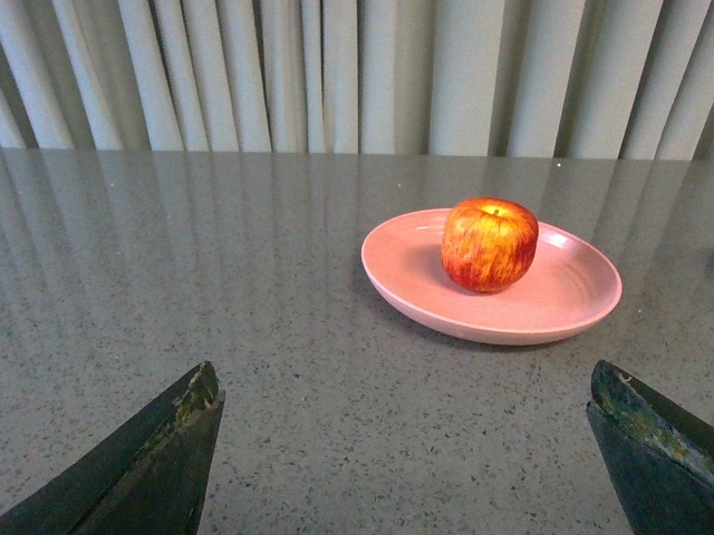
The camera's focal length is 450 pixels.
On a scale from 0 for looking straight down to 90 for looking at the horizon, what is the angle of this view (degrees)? 62°
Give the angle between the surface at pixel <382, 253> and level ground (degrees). 45°
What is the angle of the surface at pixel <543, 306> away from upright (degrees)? 88°
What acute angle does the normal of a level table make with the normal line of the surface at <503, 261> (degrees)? 89°
